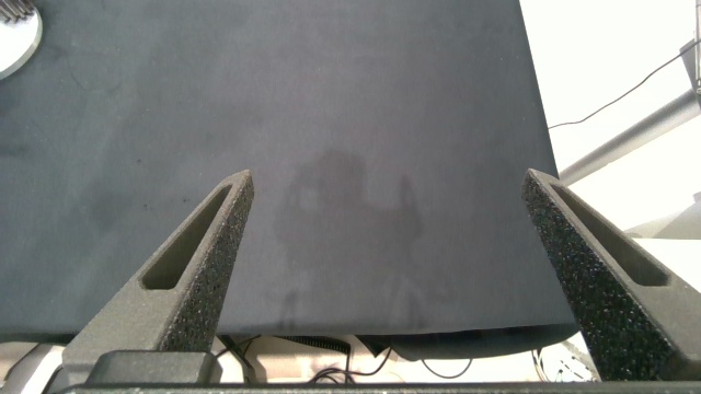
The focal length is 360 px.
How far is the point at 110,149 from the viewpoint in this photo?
324 mm

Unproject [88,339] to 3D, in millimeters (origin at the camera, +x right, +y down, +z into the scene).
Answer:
(-50, 27, 66)

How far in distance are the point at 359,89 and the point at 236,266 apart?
0.706 feet

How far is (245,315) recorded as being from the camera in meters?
0.29

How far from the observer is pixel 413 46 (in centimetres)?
40.0

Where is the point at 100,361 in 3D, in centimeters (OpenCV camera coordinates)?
(-4.4, 2.8, 6.1)

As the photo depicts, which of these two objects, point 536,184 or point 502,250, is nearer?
point 536,184

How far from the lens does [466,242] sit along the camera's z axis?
0.33 m

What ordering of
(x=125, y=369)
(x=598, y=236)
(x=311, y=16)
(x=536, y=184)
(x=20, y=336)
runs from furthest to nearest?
(x=311, y=16) > (x=20, y=336) > (x=536, y=184) > (x=598, y=236) > (x=125, y=369)

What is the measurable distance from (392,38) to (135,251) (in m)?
0.34

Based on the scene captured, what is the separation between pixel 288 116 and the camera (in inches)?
13.96

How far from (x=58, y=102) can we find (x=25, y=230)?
0.410 feet

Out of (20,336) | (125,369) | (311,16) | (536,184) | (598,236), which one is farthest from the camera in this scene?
(311,16)

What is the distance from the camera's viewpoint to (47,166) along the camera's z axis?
0.31 m

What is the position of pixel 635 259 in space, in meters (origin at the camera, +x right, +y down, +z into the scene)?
(0.067, 0.015, 0.084)

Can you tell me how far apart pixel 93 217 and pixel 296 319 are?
19.5cm

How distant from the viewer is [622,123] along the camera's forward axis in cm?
72.1

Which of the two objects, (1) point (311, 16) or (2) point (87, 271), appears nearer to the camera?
(2) point (87, 271)

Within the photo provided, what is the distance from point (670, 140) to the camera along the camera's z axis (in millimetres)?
657

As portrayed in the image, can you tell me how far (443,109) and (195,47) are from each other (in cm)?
26.8

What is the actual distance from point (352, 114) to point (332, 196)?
91mm

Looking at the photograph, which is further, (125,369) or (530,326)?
(530,326)

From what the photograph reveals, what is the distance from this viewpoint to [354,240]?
32.0 cm
